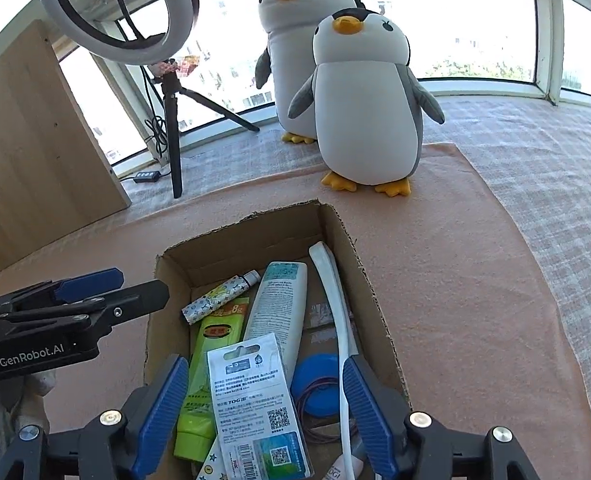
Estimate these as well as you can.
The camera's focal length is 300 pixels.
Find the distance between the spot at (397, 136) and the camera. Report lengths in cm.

28.8

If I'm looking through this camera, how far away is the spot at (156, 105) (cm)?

47.2

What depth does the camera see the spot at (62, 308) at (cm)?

11.1

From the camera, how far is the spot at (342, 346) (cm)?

19.8

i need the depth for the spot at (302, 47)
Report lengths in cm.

33.5

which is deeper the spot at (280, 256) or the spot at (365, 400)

spot at (280, 256)

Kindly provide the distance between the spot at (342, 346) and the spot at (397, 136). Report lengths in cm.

21.7

